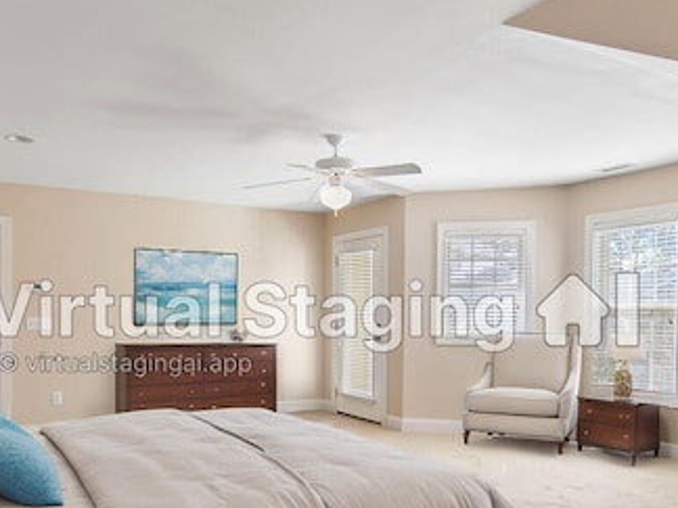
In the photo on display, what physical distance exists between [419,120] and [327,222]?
3.75 m

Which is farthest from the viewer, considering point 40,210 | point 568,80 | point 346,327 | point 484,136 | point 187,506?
point 346,327

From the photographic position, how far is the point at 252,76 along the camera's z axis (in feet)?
11.6

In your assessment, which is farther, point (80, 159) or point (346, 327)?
point (346, 327)

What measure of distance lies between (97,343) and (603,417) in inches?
194

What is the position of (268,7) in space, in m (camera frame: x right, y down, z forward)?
(-0.30, -1.02, 2.78)

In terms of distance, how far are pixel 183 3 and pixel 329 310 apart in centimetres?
543

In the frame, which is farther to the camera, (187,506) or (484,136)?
(484,136)

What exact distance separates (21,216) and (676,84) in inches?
220

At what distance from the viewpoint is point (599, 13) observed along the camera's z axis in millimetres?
2758

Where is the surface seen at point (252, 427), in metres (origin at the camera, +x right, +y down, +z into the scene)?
(-0.46, 0.92, 3.26)

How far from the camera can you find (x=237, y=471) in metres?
2.40

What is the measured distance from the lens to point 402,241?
22.3 ft

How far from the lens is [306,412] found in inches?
300

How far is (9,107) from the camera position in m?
4.01

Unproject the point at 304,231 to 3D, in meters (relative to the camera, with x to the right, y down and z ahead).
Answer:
(-0.44, -0.26, 7.89)

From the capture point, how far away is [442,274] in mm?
6718

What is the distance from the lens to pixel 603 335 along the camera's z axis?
238 inches

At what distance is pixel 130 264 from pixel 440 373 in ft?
11.4

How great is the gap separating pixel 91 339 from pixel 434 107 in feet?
14.2

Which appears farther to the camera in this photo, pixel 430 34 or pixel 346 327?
pixel 346 327

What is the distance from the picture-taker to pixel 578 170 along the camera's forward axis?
5.83 m

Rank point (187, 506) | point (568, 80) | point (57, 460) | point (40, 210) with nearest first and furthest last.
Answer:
point (187, 506), point (57, 460), point (568, 80), point (40, 210)
